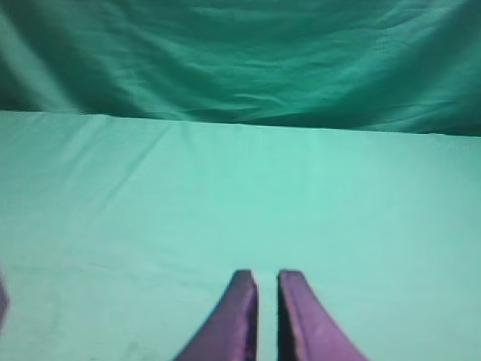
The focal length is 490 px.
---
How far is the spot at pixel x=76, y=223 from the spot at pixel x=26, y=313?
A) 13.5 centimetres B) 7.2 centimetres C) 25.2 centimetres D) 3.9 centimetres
A
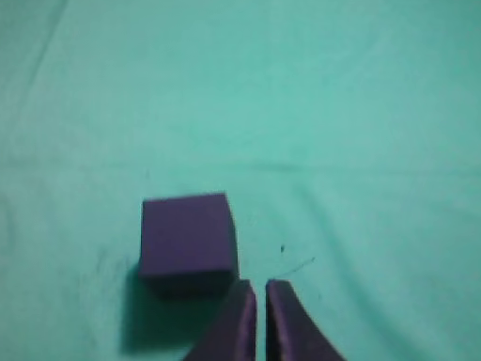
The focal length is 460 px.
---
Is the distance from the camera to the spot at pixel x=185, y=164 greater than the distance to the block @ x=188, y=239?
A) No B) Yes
B
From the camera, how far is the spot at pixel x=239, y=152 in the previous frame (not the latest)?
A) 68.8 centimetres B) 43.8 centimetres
A
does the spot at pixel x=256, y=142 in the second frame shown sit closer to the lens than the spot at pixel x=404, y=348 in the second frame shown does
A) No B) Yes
A
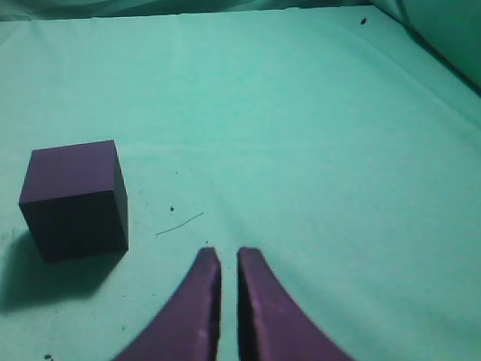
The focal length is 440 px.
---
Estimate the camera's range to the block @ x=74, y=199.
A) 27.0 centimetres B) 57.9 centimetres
A
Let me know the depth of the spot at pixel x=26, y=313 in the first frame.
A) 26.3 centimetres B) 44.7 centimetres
B
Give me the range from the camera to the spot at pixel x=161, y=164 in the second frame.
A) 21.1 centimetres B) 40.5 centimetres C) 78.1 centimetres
B
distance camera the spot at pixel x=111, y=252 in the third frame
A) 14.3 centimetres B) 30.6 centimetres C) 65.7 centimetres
B
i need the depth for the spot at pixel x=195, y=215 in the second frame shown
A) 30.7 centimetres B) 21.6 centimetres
A
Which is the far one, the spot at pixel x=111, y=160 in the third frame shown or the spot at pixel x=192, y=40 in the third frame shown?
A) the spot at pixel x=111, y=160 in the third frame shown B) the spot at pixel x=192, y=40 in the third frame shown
B
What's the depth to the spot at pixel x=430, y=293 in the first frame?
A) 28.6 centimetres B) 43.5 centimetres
B
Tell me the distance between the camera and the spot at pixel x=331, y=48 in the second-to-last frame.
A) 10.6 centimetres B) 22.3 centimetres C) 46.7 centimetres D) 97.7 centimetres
C
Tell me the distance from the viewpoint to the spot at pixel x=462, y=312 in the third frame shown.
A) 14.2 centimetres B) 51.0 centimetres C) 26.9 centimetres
C
